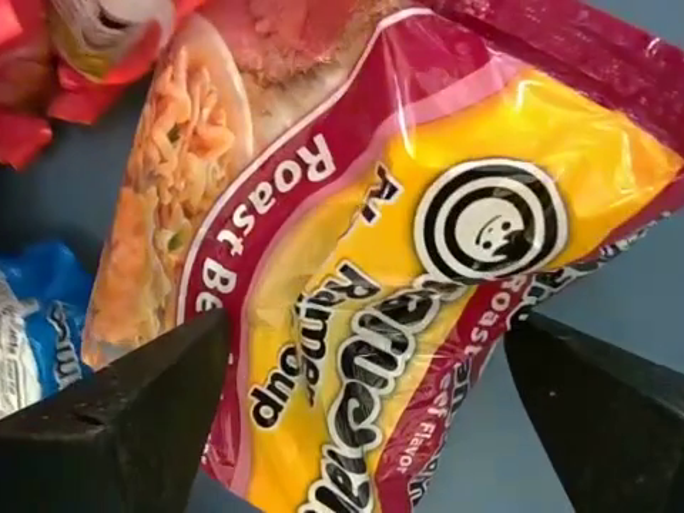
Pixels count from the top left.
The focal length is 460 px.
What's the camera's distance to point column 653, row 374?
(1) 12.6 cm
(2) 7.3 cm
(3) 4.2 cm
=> (2)
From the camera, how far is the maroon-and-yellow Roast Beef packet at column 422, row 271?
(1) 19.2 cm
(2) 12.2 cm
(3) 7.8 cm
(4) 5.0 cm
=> (3)
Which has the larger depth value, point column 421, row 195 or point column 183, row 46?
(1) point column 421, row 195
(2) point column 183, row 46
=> (2)
